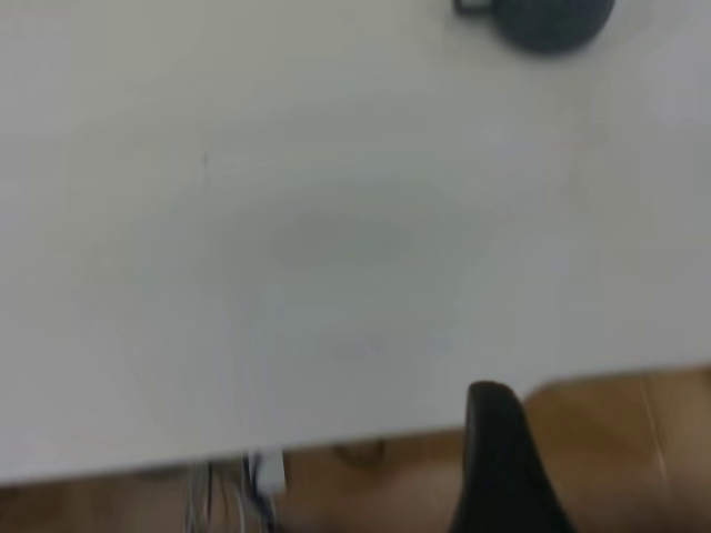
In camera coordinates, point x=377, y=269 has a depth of 497 millimeters.
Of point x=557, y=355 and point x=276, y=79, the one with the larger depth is point x=276, y=79.
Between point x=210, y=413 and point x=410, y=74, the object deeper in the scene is point x=410, y=74.
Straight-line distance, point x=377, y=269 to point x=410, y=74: 168 millimeters.
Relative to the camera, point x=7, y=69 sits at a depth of 569 millimeters.
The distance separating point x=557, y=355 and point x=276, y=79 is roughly 308 millimeters.
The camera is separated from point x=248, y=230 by 512 millimeters.
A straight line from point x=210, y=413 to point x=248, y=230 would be 137 millimeters long.
